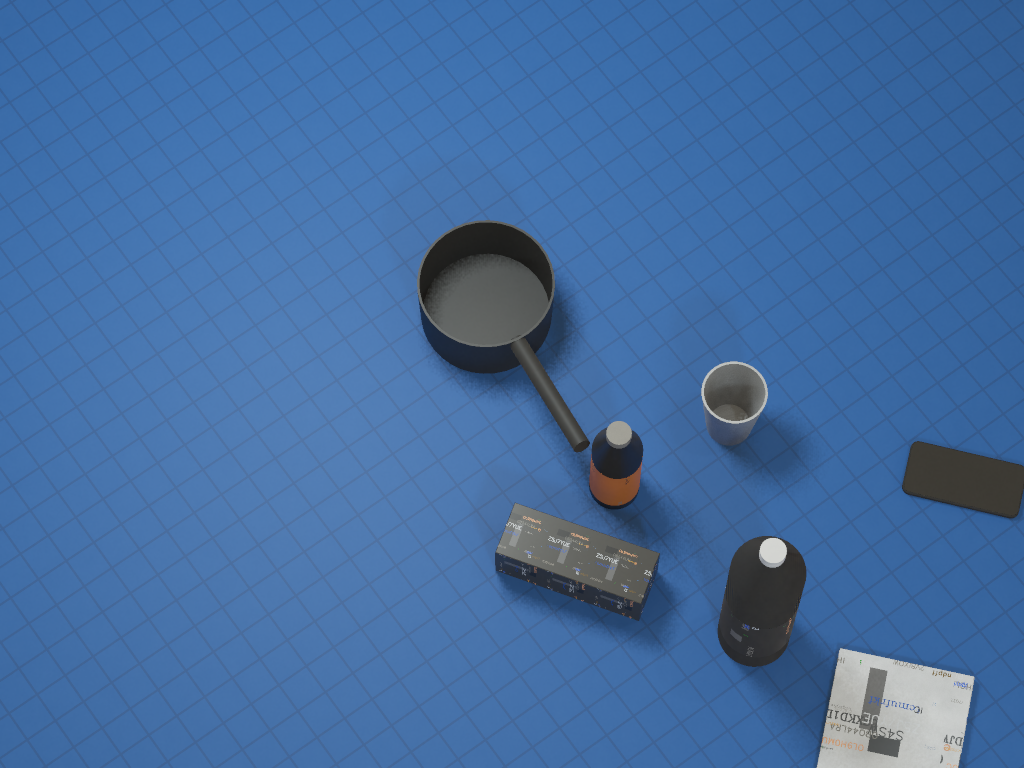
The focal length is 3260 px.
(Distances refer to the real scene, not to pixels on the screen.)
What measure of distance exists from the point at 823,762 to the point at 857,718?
0.069 metres

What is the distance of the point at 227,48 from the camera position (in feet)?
13.911

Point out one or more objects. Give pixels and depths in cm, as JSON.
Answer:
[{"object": "bottle", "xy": [761, 600], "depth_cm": 371.3}, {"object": "cup", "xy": [733, 401], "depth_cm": 404.8}]

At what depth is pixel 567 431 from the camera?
12.862 feet

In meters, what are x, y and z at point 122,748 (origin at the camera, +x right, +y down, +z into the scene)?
(-0.465, 0.435, 3.899)

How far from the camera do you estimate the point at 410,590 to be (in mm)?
3972

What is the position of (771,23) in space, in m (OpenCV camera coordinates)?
(0.338, -0.470, 4.255)

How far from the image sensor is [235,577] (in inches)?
156.59

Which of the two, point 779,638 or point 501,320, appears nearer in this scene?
point 779,638

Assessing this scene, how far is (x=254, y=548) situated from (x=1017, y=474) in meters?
0.942

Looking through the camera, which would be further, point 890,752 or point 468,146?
point 468,146

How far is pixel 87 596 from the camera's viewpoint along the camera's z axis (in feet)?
13.019

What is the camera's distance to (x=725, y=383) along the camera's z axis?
400.6 centimetres

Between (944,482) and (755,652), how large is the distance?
0.340 m

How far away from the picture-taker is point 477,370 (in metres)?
4.067

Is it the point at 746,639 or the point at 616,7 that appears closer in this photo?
the point at 746,639

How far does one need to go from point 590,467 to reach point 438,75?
1.967 feet

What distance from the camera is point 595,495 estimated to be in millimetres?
3995
